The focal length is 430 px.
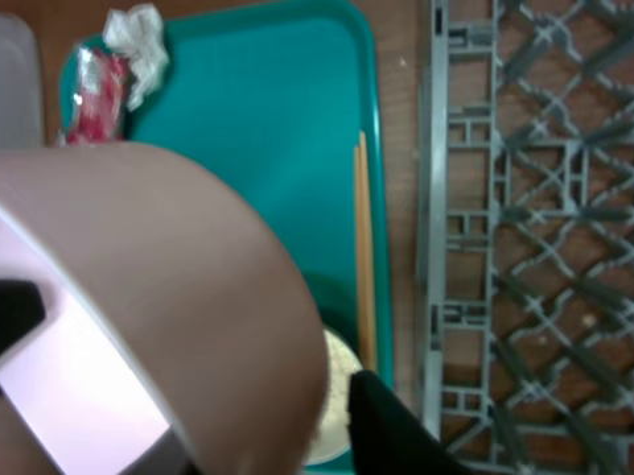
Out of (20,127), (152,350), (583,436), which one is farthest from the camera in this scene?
(20,127)

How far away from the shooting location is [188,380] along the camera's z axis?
6.5 cm

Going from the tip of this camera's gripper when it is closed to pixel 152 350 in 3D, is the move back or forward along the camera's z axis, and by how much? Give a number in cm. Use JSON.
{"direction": "back", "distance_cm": 3.3}

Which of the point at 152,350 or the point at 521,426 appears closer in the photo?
the point at 152,350

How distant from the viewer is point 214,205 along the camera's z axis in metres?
0.090

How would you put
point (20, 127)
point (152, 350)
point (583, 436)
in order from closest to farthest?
point (152, 350) < point (583, 436) < point (20, 127)

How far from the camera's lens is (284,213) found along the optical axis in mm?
385

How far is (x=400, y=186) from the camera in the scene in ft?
1.191

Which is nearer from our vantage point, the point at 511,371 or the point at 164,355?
the point at 164,355

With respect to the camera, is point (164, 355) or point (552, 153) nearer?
point (164, 355)

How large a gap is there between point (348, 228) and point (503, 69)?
17.2 cm

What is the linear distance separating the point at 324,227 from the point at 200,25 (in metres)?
0.213

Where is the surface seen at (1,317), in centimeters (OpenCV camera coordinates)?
(-9.9, 2.5, 12.9)

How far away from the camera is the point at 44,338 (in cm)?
15.4

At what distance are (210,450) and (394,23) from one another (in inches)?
14.51

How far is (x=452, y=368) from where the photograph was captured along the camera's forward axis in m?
0.358

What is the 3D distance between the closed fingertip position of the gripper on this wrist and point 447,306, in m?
0.280

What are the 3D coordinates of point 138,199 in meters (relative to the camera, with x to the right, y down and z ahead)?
(-0.034, -0.007, 0.079)

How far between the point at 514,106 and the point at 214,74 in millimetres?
256

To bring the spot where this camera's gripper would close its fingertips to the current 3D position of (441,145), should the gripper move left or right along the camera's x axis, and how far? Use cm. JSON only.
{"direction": "right", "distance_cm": 7.9}

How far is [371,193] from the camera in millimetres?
361

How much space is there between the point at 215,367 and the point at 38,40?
0.505m

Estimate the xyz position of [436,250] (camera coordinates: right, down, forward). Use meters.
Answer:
(0.073, 0.008, 0.266)

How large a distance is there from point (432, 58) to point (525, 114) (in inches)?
4.66

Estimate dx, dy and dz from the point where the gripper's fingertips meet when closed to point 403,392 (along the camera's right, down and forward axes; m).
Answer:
(0.079, 0.099, 0.278)

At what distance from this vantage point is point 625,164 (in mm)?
320

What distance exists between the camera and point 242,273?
84mm
